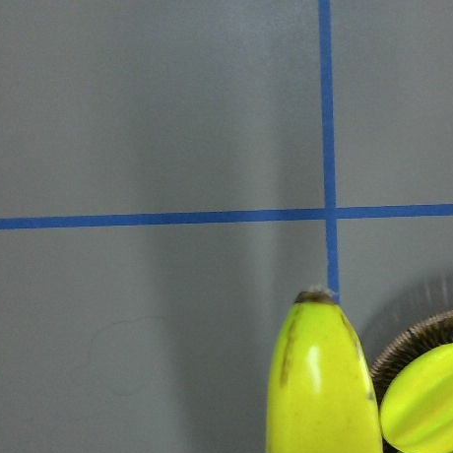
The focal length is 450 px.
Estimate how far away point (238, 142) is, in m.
0.405
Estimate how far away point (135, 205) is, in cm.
41.3
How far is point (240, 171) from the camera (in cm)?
40.7
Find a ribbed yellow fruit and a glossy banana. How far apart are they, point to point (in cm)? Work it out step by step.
Ribbed yellow fruit: at (440, 401), depth ≈ 33.7 cm
Glossy banana: at (322, 409), depth ≈ 13.6 cm
Difference across the image ≈ 12.6 cm
Depth difference = 33.7 - 13.6 = 20.1 cm
Distance = sqrt(difference across the image^2 + depth difference^2) = sqrt(12.6^2 + 20.1^2) = 23.7 cm
